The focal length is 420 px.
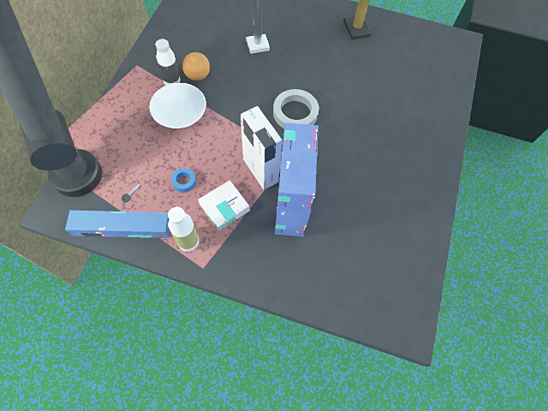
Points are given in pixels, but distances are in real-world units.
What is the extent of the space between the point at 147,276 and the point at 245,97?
0.934m

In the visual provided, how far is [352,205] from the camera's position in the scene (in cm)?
94.6

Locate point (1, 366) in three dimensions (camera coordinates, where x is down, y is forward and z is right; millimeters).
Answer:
(587, 1514, -991)

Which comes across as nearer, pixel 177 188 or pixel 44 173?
pixel 177 188

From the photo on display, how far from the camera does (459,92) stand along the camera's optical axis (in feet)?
3.592

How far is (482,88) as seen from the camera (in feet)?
5.954

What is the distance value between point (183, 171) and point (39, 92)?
0.334 metres

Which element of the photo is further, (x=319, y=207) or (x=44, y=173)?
(x=44, y=173)

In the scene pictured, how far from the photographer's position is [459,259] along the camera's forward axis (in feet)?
5.726

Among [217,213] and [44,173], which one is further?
[44,173]

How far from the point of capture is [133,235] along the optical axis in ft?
2.899

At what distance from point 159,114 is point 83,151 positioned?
0.197m

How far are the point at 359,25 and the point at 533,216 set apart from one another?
4.168 feet

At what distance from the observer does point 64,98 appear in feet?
4.114

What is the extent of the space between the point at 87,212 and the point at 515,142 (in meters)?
1.946

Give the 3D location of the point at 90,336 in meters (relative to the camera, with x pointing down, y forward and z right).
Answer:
(0.495, 1.568, -0.691)

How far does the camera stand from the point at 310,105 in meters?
1.039

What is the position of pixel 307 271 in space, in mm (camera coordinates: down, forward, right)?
(140, 878, 71)

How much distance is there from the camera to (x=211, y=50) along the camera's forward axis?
44.33 inches

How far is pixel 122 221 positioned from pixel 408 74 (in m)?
0.817

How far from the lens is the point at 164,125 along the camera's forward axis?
3.214 feet
